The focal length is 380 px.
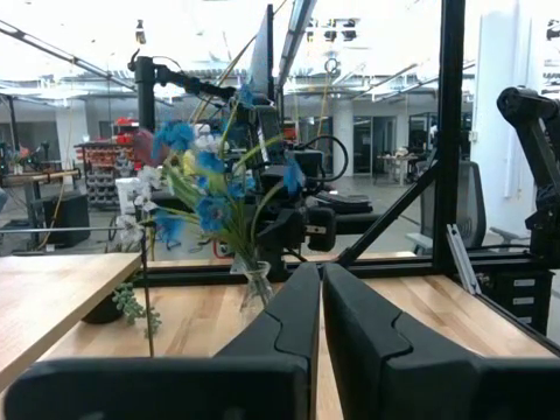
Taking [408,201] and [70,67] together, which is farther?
[70,67]

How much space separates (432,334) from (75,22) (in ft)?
15.960

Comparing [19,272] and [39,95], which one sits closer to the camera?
[19,272]

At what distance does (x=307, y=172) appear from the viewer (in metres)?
0.628

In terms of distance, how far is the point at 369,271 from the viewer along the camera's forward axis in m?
0.759

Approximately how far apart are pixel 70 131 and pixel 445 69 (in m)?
4.444

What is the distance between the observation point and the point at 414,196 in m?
0.752

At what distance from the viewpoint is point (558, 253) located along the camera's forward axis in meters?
0.765

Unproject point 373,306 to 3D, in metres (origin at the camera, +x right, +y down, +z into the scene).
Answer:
(0.019, 0.020, 0.076)

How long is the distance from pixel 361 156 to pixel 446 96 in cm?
366.9

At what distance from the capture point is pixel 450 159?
0.740 m

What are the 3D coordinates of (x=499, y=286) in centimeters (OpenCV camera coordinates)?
(45.8, 15.9, 77.0)

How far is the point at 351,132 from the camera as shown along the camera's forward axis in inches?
168.24

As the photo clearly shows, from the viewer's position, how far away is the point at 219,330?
0.559 m

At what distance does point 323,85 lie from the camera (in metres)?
4.183

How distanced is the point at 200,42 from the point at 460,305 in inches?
162.06

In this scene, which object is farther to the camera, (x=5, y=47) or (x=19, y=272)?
(x=5, y=47)

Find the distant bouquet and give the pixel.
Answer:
(208, 188)
